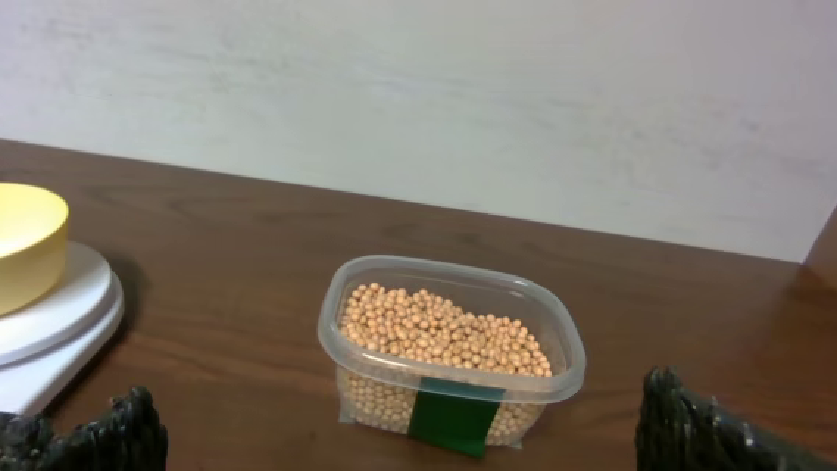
[request] How distant is the white scale seen at (3, 361) from the gripper fingertips?
[reply] around 28 centimeters
[request] Would you say the green label seen at (450, 420) is less than 47 centimeters from the gripper's fingertips?
[reply] yes
